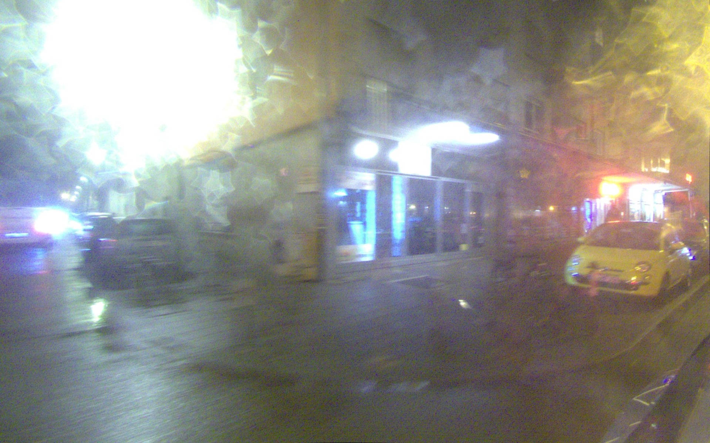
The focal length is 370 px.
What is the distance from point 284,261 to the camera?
8.91 m

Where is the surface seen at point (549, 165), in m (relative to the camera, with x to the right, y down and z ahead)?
(8.50, -2.14, 15.65)

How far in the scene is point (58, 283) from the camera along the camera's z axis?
26.7 ft

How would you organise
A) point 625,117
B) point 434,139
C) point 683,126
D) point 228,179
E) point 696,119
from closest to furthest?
point 434,139
point 228,179
point 625,117
point 683,126
point 696,119

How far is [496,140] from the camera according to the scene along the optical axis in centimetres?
1063

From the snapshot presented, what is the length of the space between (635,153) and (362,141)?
22.9 meters

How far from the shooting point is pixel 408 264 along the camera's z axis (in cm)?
999

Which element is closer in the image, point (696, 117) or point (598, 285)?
point (598, 285)

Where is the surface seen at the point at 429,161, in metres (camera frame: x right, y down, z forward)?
(2.28, -1.55, 10.53)

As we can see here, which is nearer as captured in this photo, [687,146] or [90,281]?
[90,281]

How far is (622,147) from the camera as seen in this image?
21637mm

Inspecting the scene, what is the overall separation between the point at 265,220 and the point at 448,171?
5.54 m

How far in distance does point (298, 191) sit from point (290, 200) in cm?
45

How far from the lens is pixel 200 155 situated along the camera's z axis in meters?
14.3

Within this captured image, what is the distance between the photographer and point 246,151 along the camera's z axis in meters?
11.3

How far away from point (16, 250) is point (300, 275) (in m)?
13.2

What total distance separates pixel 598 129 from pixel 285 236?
18.3m

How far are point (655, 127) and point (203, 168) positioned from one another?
28.7 metres

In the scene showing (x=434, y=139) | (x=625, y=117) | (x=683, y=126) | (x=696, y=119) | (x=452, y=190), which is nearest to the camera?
(x=434, y=139)

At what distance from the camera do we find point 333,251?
27.4 ft

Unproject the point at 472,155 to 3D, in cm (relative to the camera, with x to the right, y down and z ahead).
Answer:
(395, -193, 1191)

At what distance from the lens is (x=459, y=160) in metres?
11.5

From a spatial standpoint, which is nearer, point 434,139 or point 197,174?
point 434,139
